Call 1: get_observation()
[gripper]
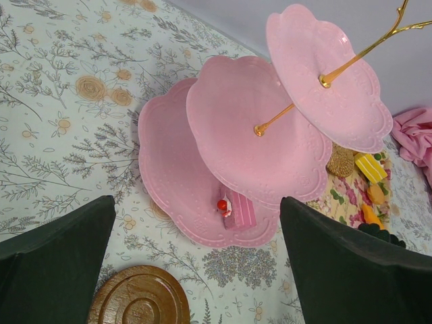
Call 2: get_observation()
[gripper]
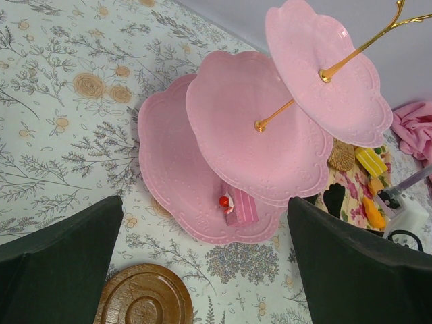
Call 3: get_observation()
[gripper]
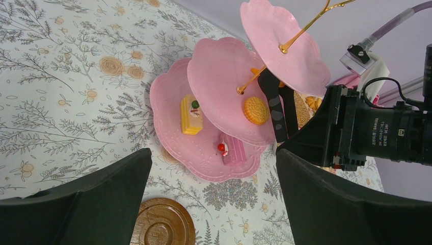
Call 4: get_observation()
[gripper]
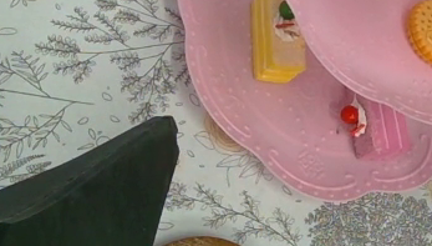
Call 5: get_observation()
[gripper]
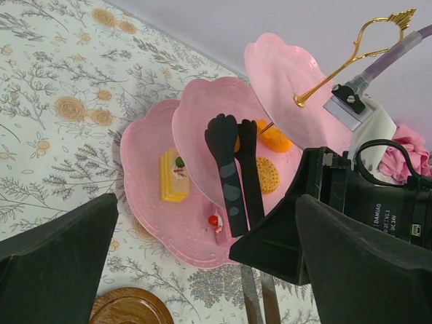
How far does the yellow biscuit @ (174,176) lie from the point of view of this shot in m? ~0.404 m
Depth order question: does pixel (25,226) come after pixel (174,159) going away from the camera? nope
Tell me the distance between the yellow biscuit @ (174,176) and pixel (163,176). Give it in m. ~0.021 m
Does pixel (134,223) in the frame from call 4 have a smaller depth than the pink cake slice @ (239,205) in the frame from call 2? yep
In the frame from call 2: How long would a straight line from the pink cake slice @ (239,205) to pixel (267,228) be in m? ~0.063 m
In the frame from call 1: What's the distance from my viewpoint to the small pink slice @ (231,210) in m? ~0.389 m
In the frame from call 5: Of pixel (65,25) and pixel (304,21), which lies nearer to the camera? pixel (65,25)
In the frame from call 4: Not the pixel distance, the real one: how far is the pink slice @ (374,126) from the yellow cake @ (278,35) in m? ~0.097 m
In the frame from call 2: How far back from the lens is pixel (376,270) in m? ~0.073 m
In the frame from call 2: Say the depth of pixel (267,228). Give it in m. ~0.415 m
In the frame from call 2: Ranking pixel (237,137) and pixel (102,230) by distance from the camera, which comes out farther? pixel (237,137)
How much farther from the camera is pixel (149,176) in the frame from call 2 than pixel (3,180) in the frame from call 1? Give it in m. 0.066 m
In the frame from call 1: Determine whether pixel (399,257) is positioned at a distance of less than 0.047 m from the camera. nope
